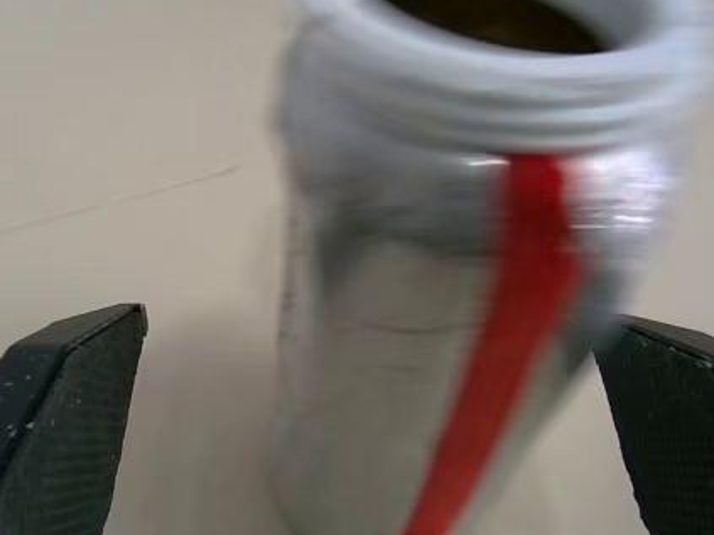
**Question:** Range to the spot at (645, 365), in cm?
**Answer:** approx. 8.7 centimeters

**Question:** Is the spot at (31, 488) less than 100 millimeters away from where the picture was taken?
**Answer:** yes

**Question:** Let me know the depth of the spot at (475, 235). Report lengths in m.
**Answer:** approx. 0.067 meters

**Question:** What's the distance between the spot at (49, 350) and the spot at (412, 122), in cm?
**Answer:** approx. 4.7 centimeters

